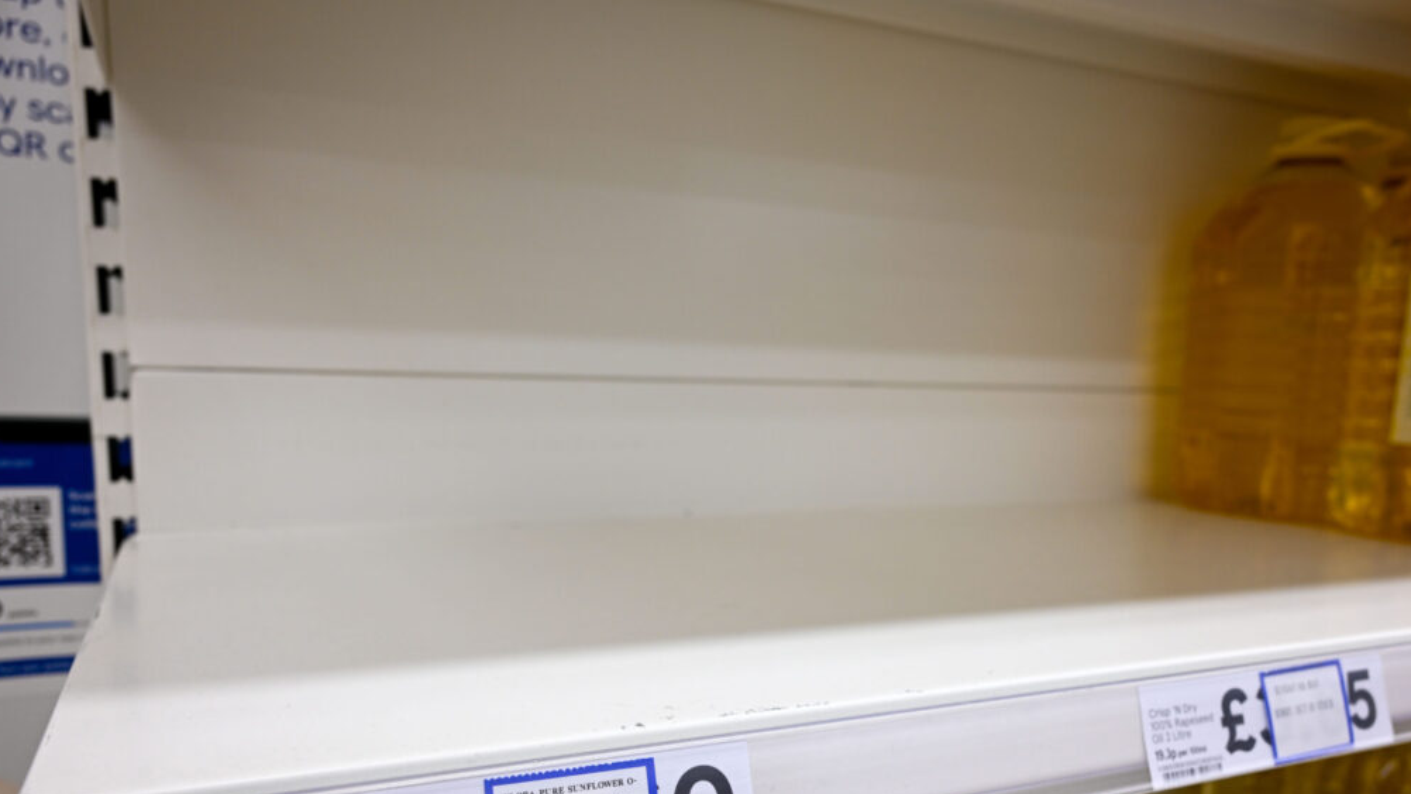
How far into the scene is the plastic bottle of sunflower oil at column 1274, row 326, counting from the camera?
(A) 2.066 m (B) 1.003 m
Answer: B
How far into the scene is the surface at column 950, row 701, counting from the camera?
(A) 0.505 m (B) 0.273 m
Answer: A
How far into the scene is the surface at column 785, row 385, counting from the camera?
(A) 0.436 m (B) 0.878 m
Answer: B
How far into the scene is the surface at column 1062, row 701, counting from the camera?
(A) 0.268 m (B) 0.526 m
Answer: B
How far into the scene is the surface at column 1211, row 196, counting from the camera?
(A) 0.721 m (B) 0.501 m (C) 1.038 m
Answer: C
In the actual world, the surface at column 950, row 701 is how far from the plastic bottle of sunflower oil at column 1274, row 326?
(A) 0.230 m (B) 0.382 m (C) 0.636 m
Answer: C
